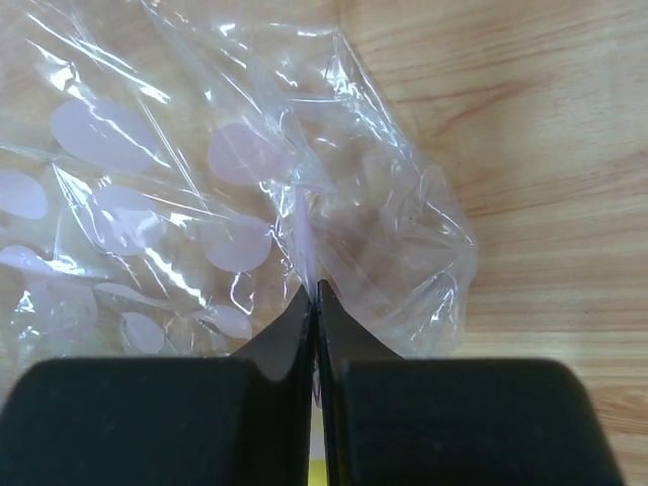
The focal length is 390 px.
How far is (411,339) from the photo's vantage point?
0.493 ft

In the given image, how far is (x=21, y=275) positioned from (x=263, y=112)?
6.96 inches

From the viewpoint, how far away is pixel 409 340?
151 mm

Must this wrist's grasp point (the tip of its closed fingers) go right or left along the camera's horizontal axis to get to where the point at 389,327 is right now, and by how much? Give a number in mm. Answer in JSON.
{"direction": "right", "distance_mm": 28}

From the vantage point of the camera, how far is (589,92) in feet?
0.313

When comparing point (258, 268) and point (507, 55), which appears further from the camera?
point (258, 268)

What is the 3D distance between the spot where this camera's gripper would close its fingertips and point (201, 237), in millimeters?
54

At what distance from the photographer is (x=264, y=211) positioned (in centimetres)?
14.6

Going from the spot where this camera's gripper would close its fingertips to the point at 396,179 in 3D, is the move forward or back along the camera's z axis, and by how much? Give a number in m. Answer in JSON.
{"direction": "back", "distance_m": 0.026}

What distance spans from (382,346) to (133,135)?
0.407 ft

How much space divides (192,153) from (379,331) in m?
0.098

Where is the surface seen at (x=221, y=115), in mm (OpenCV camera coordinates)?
(-34, -43, 134)

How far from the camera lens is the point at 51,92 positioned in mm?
155

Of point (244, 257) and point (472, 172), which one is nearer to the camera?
point (472, 172)

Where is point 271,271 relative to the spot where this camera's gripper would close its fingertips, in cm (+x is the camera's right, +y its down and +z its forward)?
(-1.8, -0.8, 1.1)

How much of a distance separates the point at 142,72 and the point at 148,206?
5.3 centimetres

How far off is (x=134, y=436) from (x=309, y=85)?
0.357ft

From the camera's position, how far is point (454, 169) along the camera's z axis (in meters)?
0.116

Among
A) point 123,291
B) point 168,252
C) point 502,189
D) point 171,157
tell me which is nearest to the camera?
point 502,189

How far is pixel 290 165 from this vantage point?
133mm

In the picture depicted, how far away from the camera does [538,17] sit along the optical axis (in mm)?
92

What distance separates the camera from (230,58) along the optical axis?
4.84 inches

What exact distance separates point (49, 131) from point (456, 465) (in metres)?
0.195

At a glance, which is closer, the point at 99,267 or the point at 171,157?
the point at 171,157

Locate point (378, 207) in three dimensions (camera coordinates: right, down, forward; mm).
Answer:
(19, -11, 130)

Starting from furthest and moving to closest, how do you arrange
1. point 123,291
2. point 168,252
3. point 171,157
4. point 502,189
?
point 123,291
point 168,252
point 171,157
point 502,189

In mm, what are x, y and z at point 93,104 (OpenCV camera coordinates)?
(-88, -53, 150)
